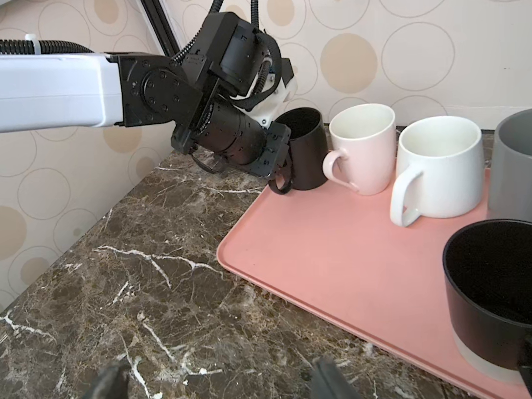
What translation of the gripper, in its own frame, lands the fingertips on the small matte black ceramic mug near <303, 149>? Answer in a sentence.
It's 0.130 m right, 0.081 m down and 0.399 m forward in the gripper's frame.
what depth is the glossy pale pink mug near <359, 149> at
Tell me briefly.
It's 0.417 m away.
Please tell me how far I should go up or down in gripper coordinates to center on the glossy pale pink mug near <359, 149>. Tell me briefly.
Go 0.056 m down.
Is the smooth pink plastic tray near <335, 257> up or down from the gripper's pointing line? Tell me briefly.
Move the gripper down.
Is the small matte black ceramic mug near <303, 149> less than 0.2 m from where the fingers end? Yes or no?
No.
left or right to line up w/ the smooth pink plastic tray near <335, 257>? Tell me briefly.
Right, no doubt.
